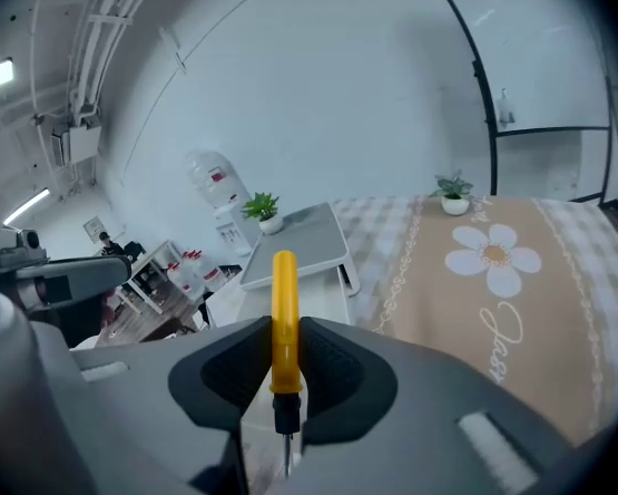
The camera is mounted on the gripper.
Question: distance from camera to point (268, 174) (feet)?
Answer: approx. 3.7 feet

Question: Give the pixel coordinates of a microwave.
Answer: This image doesn't seem to have a microwave in it.

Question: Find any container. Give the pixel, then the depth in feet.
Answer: (297, 240), 1.1 feet

